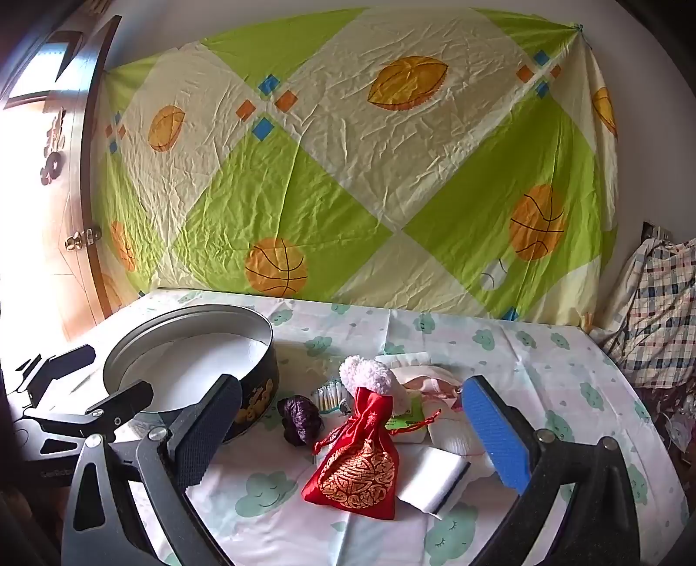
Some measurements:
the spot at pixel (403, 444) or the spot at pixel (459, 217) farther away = The spot at pixel (459, 217)
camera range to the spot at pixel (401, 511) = 0.184 m
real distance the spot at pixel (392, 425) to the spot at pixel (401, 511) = 0.095 m
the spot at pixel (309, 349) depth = 0.433 m
